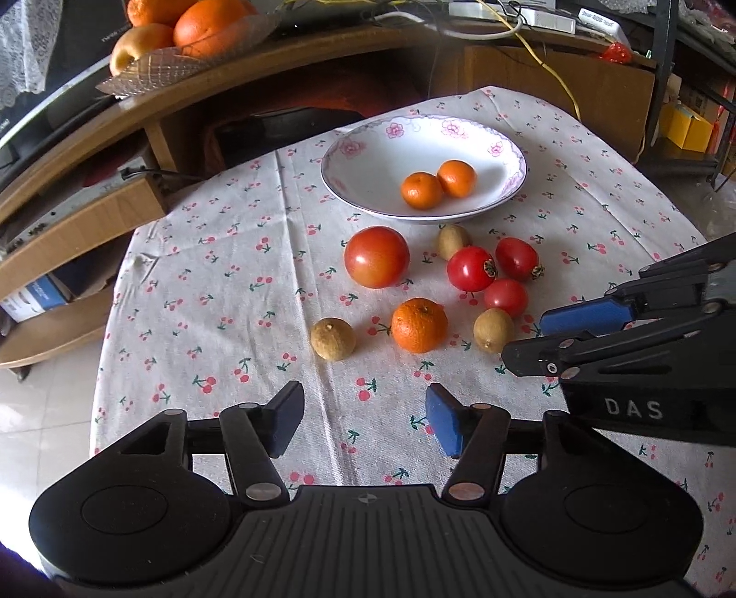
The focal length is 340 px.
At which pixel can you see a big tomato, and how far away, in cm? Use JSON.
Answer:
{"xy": [376, 257], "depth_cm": 21.6}

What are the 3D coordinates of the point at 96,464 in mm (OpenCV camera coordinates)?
(-64, 36, 56)

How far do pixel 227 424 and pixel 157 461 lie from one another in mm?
27

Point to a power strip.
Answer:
(520, 14)

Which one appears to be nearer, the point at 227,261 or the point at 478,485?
the point at 478,485

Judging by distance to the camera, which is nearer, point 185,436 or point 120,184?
point 185,436

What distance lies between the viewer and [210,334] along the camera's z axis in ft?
0.767

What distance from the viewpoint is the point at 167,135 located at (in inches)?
12.86

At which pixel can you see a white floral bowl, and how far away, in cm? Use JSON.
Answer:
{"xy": [363, 152], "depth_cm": 32.7}

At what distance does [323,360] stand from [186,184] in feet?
1.080

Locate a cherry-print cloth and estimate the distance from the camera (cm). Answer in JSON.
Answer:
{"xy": [229, 285], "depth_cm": 26.1}

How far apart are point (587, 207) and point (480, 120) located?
18.6cm

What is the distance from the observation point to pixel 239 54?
28.8 cm

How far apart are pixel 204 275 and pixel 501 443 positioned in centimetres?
26.8

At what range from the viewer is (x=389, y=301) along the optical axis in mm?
235

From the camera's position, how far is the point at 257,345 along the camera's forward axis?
0.737ft

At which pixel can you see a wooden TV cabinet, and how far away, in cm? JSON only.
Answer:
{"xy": [275, 83], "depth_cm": 42.0}

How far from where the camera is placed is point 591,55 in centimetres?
35.5

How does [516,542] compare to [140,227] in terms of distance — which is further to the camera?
[140,227]

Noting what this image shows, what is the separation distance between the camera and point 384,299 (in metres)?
0.236

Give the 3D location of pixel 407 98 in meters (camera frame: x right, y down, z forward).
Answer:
(0.067, -0.352, 0.491)

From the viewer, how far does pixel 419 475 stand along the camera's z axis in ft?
0.543
